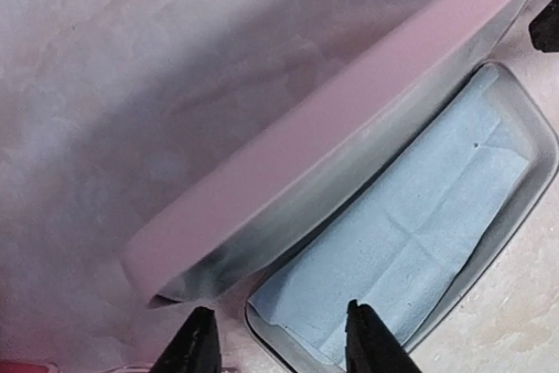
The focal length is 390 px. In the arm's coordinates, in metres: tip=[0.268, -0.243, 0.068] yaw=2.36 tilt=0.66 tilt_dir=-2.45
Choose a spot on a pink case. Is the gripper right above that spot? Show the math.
Pink case: at (407, 74)
Spot straight below the gripper: (272, 284)
Error right in the picture ≈ 0.029 m
Error up in the picture ≈ 0.059 m
Picture right, in the arm's axes = (cos(yaw), sin(yaw)) = (cos(2.36), sin(2.36)) = (-0.710, 0.704)
Picture up, in the arm's axes = (-sin(yaw), cos(yaw)) = (-0.704, -0.710)
Move = error right × picture right + error up × picture up = 0.029 × (-0.710, 0.704) + 0.059 × (-0.704, -0.710) = (-0.062, -0.021) m
Goal = tip + move = (0.268, -0.243) + (-0.062, -0.021) = (0.206, -0.264) m
Distance to move = √((-0.062)² + (-0.021)²) = 0.065 m
Lined up (within 0.02 m)? 0.065 ≥ 0.02, so no
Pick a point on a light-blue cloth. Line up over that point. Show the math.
Light-blue cloth: at (400, 244)
Spot straight below the gripper: (272, 284)
Error right in the picture ≈ 0.054 m
Error up in the picture ≈ 0.013 m
Picture right, in the arm's axes = (cos(yaw), sin(yaw)) = (cos(2.36), sin(2.36)) = (-0.710, 0.704)
Picture up, in the arm's axes = (-sin(yaw), cos(yaw)) = (-0.704, -0.710)
Move = error right × picture right + error up × picture up = 0.054 × (-0.710, 0.704) + 0.013 × (-0.704, -0.710) = (-0.047, 0.029) m
Goal = tip + move = (0.268, -0.243) + (-0.047, 0.029) = (0.221, -0.214) m
Distance to move = √((-0.047)² + 0.029²) = 0.055 m
Lined up before moving (within 0.02 m)? 0.055 ≥ 0.02, so no
